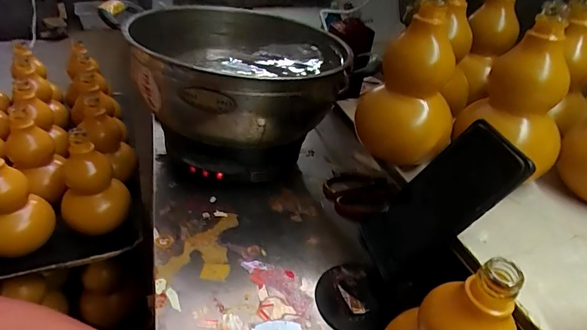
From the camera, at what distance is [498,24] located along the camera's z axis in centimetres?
52.4

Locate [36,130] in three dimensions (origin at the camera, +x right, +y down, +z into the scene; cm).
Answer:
(-40.4, -5.5, 63.9)

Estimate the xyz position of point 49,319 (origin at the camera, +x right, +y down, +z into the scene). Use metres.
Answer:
(-0.174, 0.111, 0.290)

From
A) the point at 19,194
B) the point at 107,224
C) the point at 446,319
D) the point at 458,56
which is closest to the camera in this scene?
the point at 446,319

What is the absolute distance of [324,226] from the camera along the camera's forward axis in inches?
21.47

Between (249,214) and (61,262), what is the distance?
0.971 ft

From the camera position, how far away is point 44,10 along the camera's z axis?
2.278 m

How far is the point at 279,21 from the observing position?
63.5 centimetres

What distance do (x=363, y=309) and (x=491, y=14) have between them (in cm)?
40.3

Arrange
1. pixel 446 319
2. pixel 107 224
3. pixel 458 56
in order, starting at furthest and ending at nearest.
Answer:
pixel 107 224 → pixel 458 56 → pixel 446 319

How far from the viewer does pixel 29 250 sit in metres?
0.604

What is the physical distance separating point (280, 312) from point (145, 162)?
3.676 ft

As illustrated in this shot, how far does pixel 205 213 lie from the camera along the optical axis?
54.0 centimetres

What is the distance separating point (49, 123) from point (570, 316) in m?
0.803

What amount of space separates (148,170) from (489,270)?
4.384 feet

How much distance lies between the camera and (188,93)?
18.21 inches

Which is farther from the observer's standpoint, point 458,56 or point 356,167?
point 356,167

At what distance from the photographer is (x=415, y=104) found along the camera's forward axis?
0.413 meters

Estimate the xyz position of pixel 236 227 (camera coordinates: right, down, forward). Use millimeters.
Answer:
(-74, 81, 526)

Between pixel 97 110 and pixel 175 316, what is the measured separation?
1.313 ft

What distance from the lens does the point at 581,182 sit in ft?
1.369

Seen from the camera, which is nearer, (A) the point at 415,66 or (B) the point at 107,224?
(A) the point at 415,66

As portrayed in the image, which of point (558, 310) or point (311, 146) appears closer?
point (558, 310)
